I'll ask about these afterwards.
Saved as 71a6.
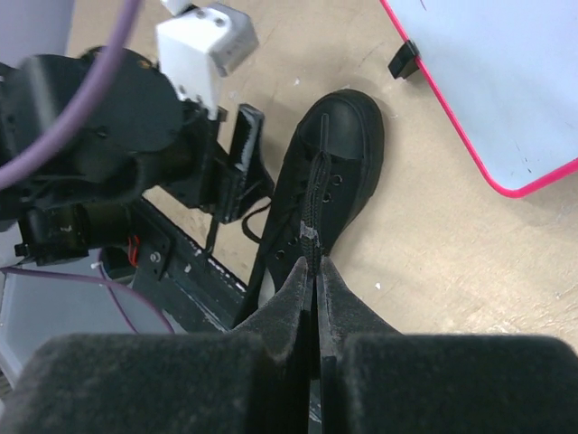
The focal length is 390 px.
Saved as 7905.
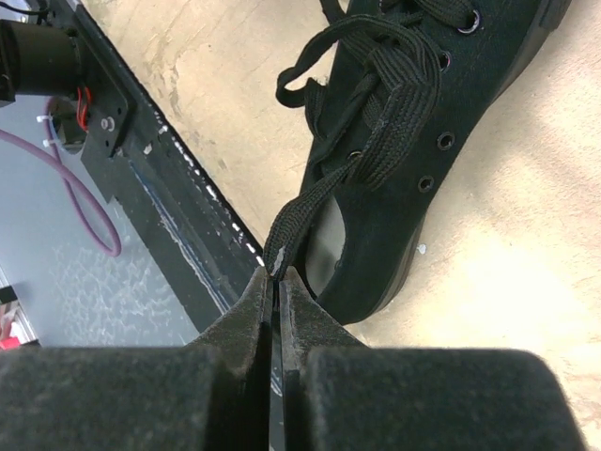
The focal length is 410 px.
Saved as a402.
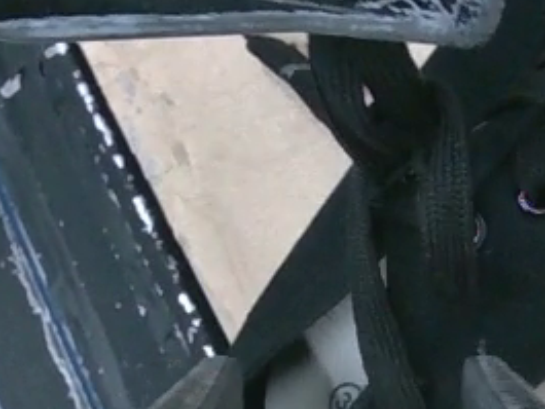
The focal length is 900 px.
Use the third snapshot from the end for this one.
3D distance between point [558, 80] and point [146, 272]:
50.5 centimeters
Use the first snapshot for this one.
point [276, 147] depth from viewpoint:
40.7 centimeters
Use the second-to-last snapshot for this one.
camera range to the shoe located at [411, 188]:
17.9 centimeters
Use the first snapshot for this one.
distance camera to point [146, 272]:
54.3 centimeters
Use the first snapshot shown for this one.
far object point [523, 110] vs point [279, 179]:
point [279, 179]
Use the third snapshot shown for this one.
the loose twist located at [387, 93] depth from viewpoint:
16.3 centimeters
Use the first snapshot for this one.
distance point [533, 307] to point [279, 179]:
24.3 centimeters
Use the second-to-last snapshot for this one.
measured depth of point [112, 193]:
40.3 centimeters
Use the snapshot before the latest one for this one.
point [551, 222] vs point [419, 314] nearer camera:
point [551, 222]
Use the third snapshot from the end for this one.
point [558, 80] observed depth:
17.8 centimeters
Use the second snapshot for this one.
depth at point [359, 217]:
18.1 centimeters
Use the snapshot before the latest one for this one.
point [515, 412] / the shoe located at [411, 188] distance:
15.3 centimeters
